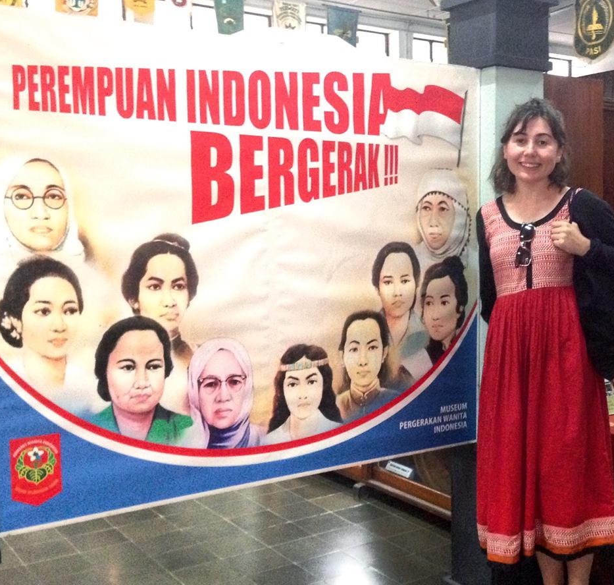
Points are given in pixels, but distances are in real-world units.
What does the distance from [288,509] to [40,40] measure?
101 inches

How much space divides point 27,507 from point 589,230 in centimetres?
168

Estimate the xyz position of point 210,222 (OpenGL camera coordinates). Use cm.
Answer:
(-26, 19, -202)

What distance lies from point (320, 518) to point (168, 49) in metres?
2.35

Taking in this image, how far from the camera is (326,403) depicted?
2.24 m

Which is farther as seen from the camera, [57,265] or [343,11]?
[343,11]

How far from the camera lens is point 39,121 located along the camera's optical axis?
5.80ft

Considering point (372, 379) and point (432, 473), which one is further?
point (432, 473)

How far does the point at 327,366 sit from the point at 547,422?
0.66m

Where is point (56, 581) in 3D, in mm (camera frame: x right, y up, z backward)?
(-973, -1120, -2905)

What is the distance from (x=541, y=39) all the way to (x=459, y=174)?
0.56 meters

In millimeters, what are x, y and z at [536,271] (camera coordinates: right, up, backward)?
(664, 62, -2181)

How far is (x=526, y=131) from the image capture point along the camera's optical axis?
220cm

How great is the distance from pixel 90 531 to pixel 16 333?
6.35 ft

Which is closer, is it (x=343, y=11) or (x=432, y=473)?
(x=343, y=11)

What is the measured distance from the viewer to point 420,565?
301 centimetres

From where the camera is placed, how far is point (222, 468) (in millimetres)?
2073

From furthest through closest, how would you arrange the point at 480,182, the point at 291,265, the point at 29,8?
the point at 480,182 → the point at 291,265 → the point at 29,8

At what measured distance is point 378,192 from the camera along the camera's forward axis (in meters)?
2.31

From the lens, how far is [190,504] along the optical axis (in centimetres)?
371

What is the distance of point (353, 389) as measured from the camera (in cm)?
229

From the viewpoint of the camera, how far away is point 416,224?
2403 mm

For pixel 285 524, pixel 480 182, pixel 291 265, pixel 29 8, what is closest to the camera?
pixel 29 8
